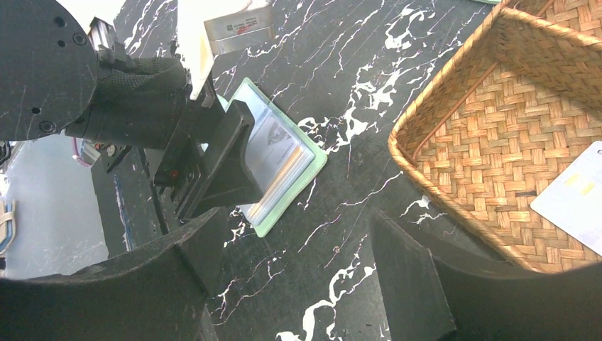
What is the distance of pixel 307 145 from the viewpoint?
29.2 centimetres

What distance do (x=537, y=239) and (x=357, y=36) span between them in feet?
0.73

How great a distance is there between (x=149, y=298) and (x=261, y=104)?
0.28m

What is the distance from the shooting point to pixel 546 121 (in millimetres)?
198

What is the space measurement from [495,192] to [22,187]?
37.61 inches

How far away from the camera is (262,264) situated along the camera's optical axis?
299mm

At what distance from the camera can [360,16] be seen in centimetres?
29.9

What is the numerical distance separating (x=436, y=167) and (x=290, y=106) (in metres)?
0.16

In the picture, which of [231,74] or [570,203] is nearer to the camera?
[570,203]

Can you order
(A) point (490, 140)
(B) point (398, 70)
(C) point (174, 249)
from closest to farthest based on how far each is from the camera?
(C) point (174, 249) → (A) point (490, 140) → (B) point (398, 70)

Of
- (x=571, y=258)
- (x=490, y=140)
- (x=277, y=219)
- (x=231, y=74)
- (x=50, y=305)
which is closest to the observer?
(x=50, y=305)

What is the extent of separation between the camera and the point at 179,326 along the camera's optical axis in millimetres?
91

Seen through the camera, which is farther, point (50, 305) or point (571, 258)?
point (571, 258)

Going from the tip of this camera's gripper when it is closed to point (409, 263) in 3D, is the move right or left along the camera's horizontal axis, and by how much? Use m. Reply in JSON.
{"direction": "right", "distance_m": 0.036}

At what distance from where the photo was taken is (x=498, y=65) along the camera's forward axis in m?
0.22

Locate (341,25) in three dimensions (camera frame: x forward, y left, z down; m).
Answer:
(0.309, -0.041, -0.149)

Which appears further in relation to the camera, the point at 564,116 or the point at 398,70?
the point at 398,70

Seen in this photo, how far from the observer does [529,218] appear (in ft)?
0.63

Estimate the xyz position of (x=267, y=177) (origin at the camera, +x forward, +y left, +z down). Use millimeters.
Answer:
(293, 32, 3)

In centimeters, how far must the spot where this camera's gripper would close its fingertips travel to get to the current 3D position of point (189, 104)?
10.5

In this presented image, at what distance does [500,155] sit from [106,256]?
1.681 ft

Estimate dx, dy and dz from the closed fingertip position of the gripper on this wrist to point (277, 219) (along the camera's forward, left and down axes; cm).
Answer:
(15.1, 2.1, 2.6)

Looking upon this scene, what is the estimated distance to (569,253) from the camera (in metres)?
0.18

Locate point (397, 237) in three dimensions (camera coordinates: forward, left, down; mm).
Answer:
(106, -33, 22)

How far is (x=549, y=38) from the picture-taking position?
16.2cm

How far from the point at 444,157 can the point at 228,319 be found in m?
0.25

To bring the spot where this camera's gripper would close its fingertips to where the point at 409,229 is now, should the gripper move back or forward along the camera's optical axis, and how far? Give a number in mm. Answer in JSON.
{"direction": "back", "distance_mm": 42}
